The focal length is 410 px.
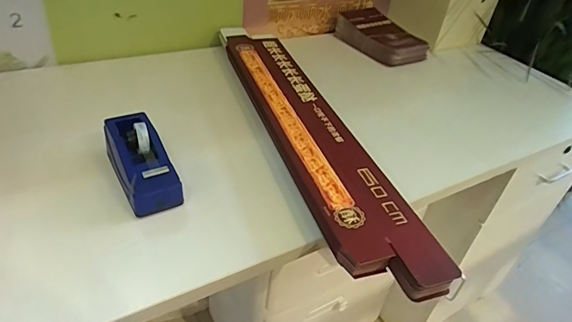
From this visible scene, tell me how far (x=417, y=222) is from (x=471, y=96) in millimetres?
581

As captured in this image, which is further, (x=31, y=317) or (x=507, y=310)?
(x=507, y=310)

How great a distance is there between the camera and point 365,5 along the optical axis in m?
1.117

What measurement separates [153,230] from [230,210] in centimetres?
10.8

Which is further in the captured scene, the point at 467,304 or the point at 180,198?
the point at 467,304

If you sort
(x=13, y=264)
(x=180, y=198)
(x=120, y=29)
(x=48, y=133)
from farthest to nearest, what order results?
(x=120, y=29) → (x=48, y=133) → (x=180, y=198) → (x=13, y=264)

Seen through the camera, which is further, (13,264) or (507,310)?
(507,310)

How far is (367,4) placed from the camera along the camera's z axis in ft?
3.674

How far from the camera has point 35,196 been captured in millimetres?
538

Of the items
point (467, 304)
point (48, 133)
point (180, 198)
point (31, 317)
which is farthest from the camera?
point (467, 304)

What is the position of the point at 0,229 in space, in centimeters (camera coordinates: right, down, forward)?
(-34.1, 8.2, 49.0)

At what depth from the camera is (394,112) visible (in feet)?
3.714

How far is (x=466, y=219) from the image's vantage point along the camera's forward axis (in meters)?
0.890

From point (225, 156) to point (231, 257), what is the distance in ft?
0.666

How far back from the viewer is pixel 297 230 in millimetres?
543

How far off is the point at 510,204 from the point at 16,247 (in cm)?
105.3

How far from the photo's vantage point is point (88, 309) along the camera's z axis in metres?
0.425

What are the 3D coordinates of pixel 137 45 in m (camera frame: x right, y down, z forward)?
(-0.318, -0.247, 0.878)

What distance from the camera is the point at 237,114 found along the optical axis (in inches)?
29.59

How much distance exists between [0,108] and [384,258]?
2.205 ft

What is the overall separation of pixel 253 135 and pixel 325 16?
519 millimetres

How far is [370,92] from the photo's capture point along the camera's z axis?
1135 millimetres

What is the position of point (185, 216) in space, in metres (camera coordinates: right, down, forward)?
(-0.134, 0.074, 0.548)
